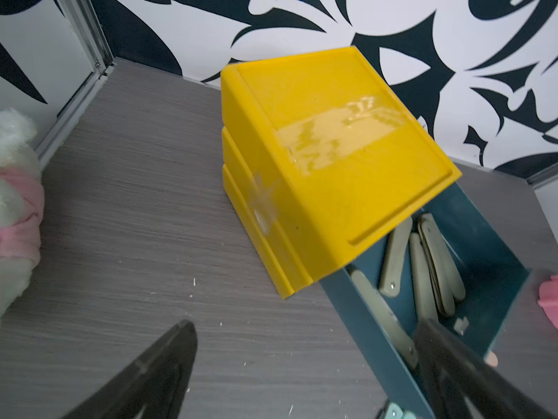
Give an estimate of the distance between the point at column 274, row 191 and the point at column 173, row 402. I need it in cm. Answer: 15.4
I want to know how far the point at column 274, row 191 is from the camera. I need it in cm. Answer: 21.6
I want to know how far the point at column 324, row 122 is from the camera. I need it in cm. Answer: 21.9
